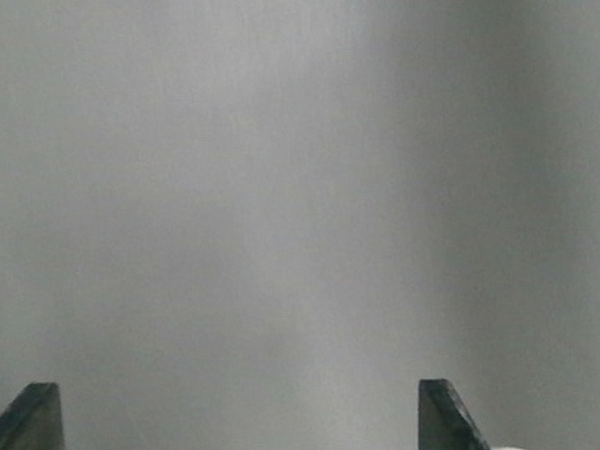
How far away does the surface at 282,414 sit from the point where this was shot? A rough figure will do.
16 in
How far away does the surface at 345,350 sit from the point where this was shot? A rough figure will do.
16 in
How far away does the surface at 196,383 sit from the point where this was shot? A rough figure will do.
16 in
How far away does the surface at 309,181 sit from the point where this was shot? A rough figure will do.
15 in
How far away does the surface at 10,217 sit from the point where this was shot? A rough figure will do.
15 in
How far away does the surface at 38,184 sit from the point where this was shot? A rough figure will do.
15 in
